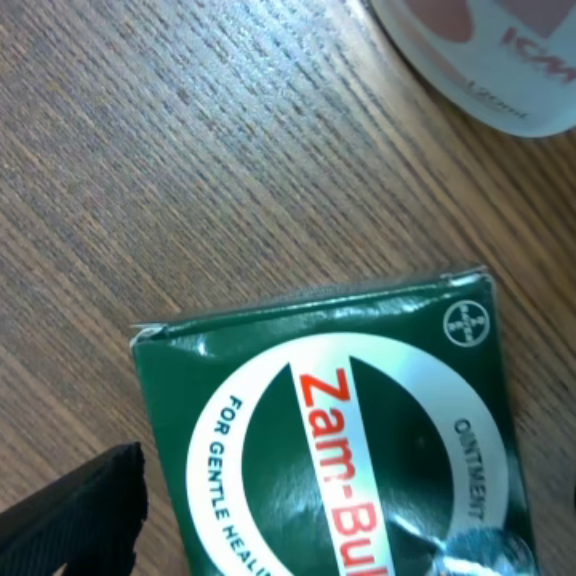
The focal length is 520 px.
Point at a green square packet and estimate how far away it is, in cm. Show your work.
Location: (325, 394)
Edges: (165, 473), (511, 419)
Apparent size = √((511 − 165)² + (473 − 419)²) = 350 px
Real size ≈ 6.4 cm
Distance = focal length × real size / apparent size = 520 × 6.4 / 350 = 9.5 cm
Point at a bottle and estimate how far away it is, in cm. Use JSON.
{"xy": [535, 63], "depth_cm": 6.6}
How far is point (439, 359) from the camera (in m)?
0.09
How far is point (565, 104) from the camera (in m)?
0.08
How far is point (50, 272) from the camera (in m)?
0.12
